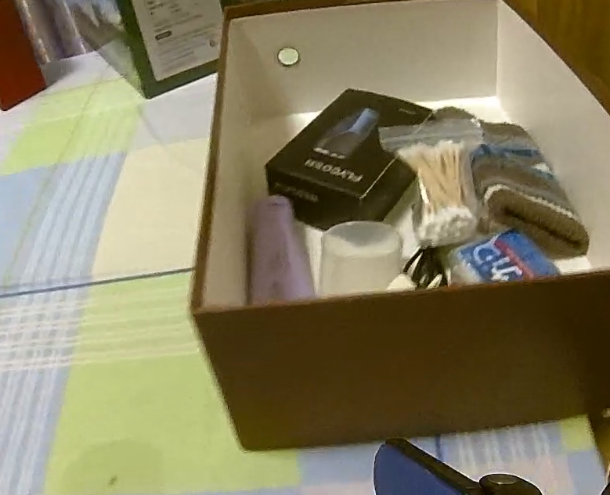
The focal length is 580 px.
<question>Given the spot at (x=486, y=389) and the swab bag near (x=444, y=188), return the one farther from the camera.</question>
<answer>the swab bag near (x=444, y=188)</answer>
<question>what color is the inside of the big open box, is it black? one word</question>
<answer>White</answer>
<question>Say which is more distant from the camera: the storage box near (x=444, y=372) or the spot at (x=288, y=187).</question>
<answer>the spot at (x=288, y=187)</answer>
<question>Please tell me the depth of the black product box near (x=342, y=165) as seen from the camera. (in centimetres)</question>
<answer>39.4 centimeters</answer>
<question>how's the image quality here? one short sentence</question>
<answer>The image is somewhat soft and grainy, with small text hard to read.</answer>
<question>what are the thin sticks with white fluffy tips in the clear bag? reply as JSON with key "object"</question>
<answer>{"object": "cotton swabs"}</answer>
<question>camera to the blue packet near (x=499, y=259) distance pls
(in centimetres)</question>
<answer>33.8 centimeters</answer>
